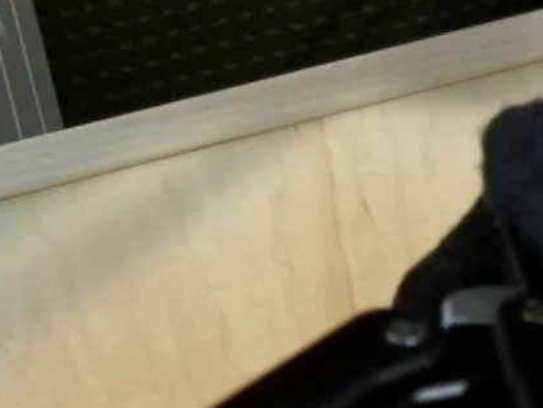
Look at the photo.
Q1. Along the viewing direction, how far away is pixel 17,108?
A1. I'd estimate 31.1 inches.

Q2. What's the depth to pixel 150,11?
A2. The depth is 43.7 inches.

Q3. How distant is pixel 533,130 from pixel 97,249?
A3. ~10.4 inches

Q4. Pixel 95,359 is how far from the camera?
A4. It's roughly 14.9 inches from the lens.

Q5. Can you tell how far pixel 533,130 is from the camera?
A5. Close to 5.4 inches.

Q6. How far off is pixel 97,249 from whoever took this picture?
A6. Looks like 14.8 inches.

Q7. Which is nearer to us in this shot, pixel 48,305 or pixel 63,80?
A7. That's pixel 48,305.

